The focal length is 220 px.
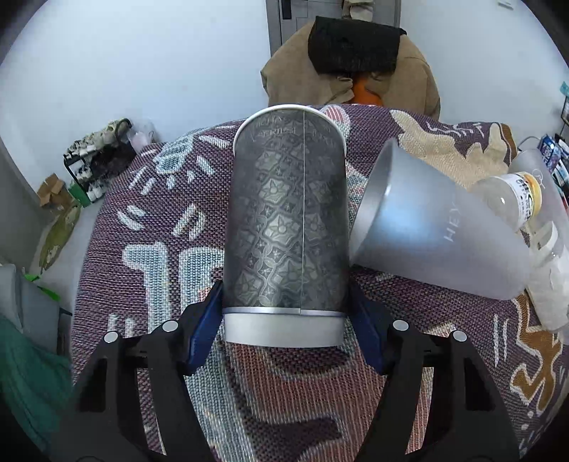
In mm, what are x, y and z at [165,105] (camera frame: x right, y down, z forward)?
(-798, -820, 1133)

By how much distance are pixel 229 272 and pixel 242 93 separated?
1468mm

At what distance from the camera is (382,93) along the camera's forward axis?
556 mm

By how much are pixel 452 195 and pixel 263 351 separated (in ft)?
0.485

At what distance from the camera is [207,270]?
0.158m

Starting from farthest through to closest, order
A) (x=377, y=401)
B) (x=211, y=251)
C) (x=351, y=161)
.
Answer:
1. (x=351, y=161)
2. (x=211, y=251)
3. (x=377, y=401)

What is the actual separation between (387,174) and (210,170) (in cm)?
15.5

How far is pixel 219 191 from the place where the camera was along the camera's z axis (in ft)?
0.624

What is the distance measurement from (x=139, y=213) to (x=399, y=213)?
0.662ft

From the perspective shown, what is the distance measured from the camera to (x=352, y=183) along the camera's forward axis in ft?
0.638

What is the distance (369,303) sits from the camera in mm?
91

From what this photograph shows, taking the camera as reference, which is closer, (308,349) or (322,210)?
(322,210)

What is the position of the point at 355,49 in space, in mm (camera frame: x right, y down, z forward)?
(221, -559, 489)

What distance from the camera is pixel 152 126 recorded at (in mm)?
1221

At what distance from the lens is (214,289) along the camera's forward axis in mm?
105

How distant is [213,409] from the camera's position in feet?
0.321

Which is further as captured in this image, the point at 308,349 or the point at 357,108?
the point at 357,108
